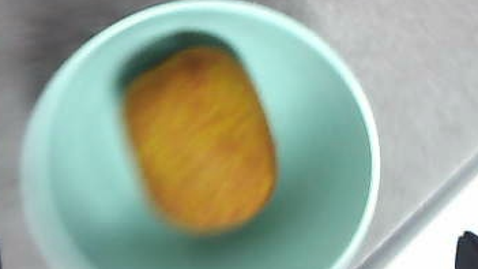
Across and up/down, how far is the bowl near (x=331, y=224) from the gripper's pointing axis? Right: 3.7 cm, down: 5.5 cm.
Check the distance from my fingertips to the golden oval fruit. 10.4 cm.
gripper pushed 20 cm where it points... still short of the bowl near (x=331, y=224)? No.
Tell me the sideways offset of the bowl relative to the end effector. Right: 3.7 cm.
